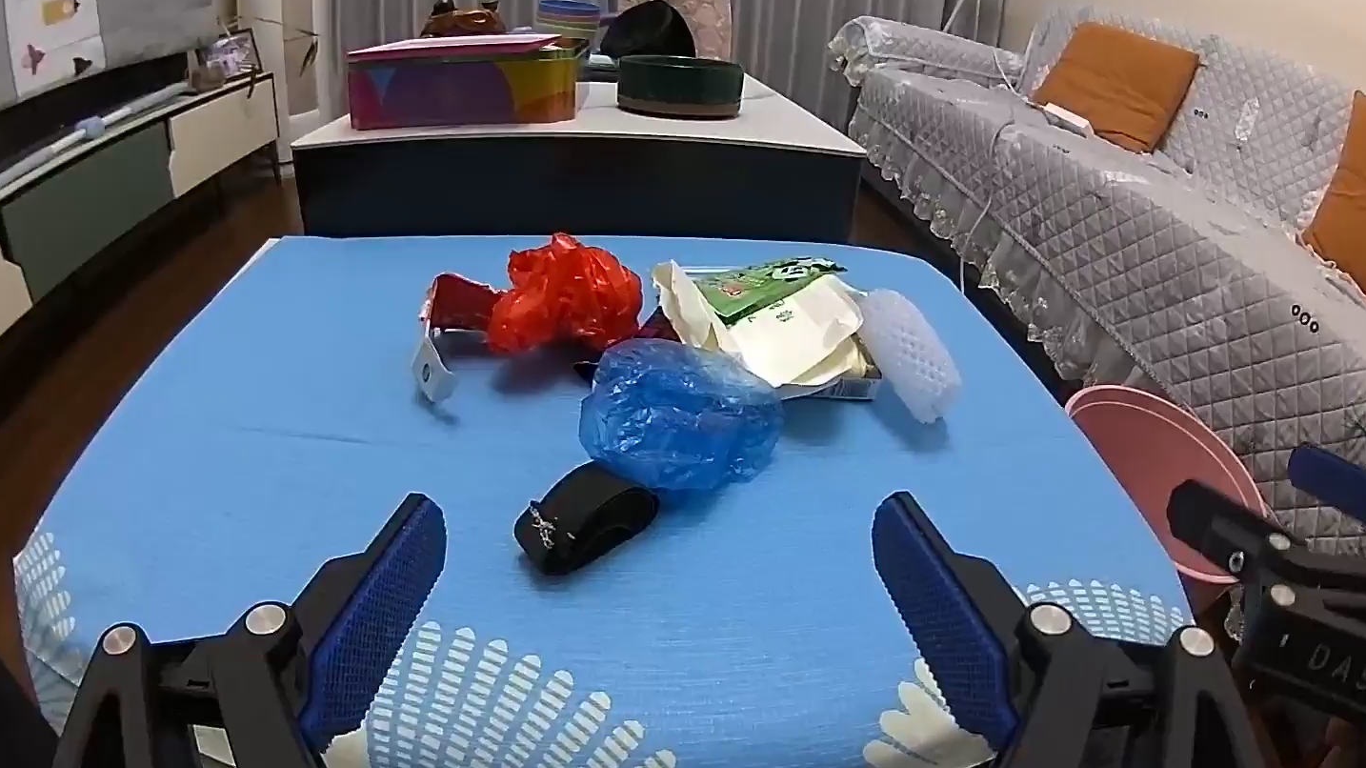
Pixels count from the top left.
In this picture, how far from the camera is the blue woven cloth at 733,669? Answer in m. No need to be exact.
The camera is 0.21 metres from the blue woven cloth at 733,669.
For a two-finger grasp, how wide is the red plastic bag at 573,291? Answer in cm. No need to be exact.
I'd estimate 9 centimetres.
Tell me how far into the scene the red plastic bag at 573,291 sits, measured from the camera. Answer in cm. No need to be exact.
Close to 34 centimetres.
